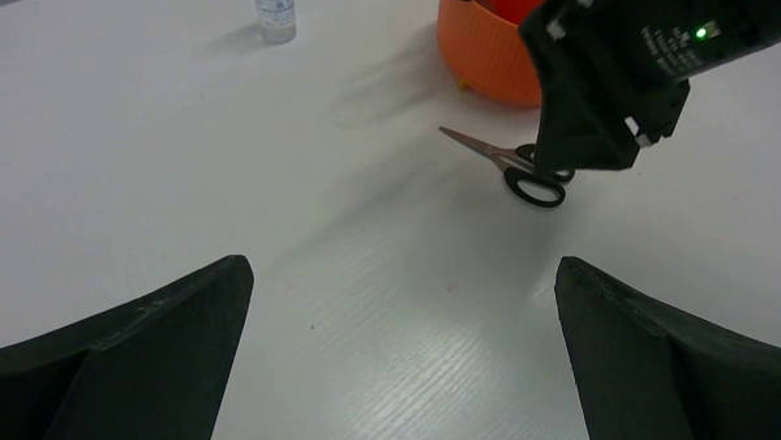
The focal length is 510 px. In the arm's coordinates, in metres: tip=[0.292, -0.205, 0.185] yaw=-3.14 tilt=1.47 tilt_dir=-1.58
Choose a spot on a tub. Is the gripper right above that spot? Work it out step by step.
Tub: at (502, 21)
Where the gripper would land: (374, 408)
Gap right in the picture ~ 0.077 m
Gap up in the picture ~ 0.249 m
Picture right, in the arm's axes = (cos(yaw), sin(yaw)) = (cos(-3.14), sin(-3.14)) = (-1.000, -0.002)
Picture up, in the arm's axes = (-sin(yaw), cos(yaw)) = (0.002, -1.000)
Move = gap right * picture right + gap up * picture up = 0.077 * (-1.000, -0.002) + 0.249 * (0.002, -1.000) = (-0.077, -0.249) m
New position = tip + move = (0.292, -0.205) + (-0.077, -0.249) = (0.215, -0.454) m
Distance to move = sqrt((-0.077)**2 + (-0.249)**2) = 0.261 m
Lined up (within 0.02 m)? 0.261 >= 0.02, so no
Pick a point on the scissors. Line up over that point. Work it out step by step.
Scissors: at (516, 165)
Where the gripper would land: (374, 408)
Gap right in the picture ~ 0.106 m
Gap up in the picture ~ 0.190 m
Picture right, in the arm's axes = (cos(yaw), sin(yaw)) = (cos(-3.14), sin(-3.14)) = (-1.000, -0.002)
Picture up, in the arm's axes = (-sin(yaw), cos(yaw)) = (0.002, -1.000)
Move = gap right * picture right + gap up * picture up = 0.106 * (-1.000, -0.002) + 0.190 * (0.002, -1.000) = (-0.106, -0.190) m
New position = tip + move = (0.292, -0.205) + (-0.106, -0.190) = (0.186, -0.395) m
Distance to move = sqrt((-0.106)**2 + (-0.190)**2) = 0.218 m
Lined up already (within 0.02 m)? 0.218 >= 0.02, so no
